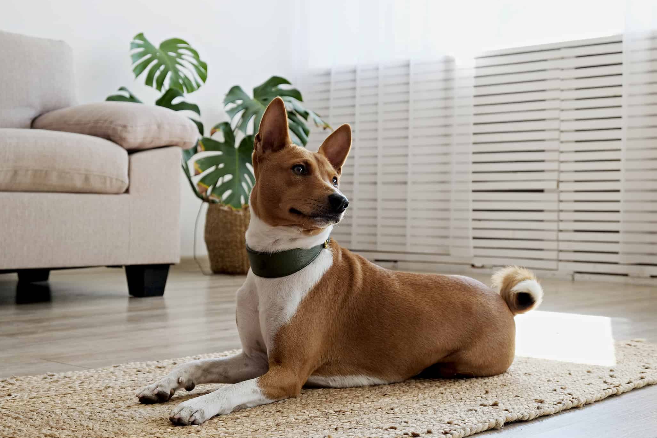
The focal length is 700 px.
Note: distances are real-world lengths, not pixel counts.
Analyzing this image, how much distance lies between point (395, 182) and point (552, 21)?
1.47 m

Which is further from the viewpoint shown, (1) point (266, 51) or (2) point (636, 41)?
(1) point (266, 51)

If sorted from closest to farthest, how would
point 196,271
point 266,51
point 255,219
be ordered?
point 255,219
point 196,271
point 266,51

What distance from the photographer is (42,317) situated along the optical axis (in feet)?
8.00

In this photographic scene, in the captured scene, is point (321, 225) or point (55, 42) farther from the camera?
point (55, 42)

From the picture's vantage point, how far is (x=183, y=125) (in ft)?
9.84

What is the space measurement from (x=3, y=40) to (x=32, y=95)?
0.91 feet

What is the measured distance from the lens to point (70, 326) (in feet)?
7.47

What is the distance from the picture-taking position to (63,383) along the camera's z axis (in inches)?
59.2

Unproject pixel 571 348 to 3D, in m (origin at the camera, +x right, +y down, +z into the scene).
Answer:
(0.70, 0.38, 2.04)

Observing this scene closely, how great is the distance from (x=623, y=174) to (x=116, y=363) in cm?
323

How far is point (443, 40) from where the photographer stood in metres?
4.76

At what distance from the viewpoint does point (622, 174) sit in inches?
159

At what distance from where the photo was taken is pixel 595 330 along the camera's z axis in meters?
2.36

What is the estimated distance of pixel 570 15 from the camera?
4.34 metres

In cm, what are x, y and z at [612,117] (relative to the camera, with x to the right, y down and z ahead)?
(170, -61, 422)

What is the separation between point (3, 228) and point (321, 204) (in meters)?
1.64

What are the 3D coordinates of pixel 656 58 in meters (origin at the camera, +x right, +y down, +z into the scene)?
(1.84, -0.90, 3.97)

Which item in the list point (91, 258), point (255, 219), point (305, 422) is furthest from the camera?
point (91, 258)

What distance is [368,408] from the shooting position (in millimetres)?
1351

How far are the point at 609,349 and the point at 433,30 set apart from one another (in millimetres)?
3218

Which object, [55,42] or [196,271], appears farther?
[196,271]

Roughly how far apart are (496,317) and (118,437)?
0.89 metres
